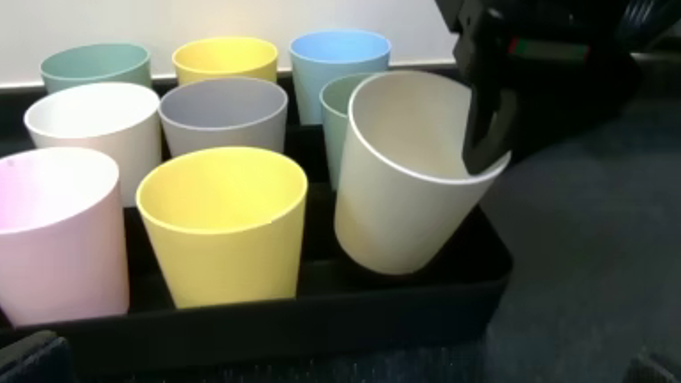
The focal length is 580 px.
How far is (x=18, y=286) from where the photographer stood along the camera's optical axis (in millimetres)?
239

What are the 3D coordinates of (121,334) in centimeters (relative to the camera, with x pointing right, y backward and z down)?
(-9.8, -25.2, 6.4)

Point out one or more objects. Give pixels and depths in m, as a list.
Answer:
- tray (293, 327): 0.267 m
- cream cup (408, 176): 0.242 m

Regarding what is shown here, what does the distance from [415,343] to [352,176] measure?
0.091 metres

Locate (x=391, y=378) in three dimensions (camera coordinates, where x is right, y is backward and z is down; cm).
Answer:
(2.4, -27.6, 9.0)

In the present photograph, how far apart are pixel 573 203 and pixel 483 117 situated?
0.202 meters

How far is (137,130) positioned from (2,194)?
0.254 feet

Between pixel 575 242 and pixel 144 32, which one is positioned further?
pixel 144 32

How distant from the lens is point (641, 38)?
181mm

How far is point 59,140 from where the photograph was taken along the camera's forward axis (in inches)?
11.89

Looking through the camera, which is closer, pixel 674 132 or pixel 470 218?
pixel 470 218

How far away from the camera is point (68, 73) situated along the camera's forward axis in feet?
1.307

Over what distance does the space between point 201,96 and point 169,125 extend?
44mm

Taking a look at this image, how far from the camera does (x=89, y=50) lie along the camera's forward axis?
16.13 inches

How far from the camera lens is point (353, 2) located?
46.1cm

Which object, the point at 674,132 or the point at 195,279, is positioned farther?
the point at 674,132

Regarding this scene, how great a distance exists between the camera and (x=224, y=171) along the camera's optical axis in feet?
0.963

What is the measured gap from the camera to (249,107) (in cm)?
36.1
